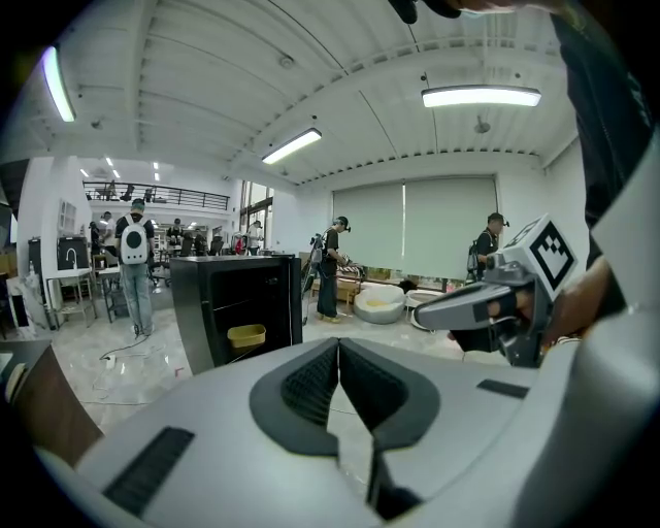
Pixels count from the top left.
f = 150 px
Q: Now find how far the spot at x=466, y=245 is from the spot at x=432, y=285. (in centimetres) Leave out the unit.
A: 98.0
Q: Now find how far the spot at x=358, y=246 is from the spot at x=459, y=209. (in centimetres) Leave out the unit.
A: 215.6
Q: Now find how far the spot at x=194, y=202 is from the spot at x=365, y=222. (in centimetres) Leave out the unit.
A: 573.0
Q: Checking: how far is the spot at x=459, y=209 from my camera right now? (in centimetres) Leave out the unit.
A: 228.3
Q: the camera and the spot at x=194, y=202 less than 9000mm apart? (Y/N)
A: Y
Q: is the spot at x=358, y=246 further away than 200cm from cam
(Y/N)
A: Y
